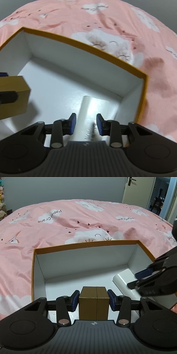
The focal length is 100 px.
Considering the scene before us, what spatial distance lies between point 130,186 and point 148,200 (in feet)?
2.243

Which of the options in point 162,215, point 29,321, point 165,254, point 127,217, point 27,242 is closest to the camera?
point 29,321

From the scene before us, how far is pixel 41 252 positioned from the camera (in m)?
0.215

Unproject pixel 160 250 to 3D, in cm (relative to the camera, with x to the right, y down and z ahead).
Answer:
(26.8, -5.9, 30.7)

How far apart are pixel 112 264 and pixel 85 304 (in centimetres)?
23.3

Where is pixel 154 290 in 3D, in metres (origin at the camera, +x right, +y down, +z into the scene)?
(0.099, 0.038, 0.128)

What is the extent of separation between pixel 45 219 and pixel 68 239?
0.337 metres

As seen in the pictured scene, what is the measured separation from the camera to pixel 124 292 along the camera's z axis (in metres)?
0.265

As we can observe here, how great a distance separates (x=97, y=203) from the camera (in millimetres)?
896

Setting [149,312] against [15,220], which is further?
[15,220]

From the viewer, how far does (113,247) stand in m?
0.276

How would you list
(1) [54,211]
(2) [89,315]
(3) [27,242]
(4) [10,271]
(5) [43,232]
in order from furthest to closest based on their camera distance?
1. (1) [54,211]
2. (5) [43,232]
3. (3) [27,242]
4. (4) [10,271]
5. (2) [89,315]

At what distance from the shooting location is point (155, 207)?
3228mm

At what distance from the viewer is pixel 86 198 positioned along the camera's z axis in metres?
1.630

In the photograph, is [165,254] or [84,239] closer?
[165,254]

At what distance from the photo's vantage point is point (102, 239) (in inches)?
15.04

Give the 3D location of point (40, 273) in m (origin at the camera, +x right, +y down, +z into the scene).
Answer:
(-0.120, 0.020, 0.231)

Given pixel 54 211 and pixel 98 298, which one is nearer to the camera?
pixel 98 298

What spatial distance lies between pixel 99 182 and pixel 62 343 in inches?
83.66

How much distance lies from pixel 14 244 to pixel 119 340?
462mm

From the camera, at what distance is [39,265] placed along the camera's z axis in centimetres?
23.5

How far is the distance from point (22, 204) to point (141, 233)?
6.571 ft

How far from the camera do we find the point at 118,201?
5.832 ft
